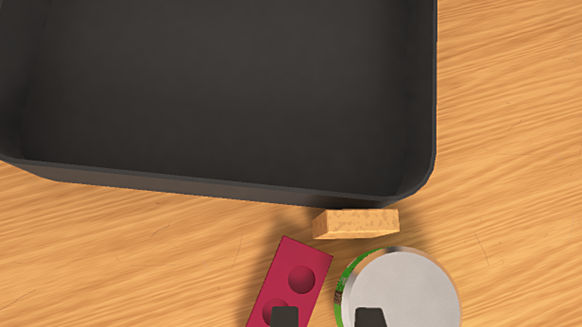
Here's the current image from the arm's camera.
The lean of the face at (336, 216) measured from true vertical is 90°.
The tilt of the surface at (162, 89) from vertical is 90°.
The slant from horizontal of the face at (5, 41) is 90°.
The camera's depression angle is 75°.
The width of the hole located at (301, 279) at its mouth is 2 centimeters.
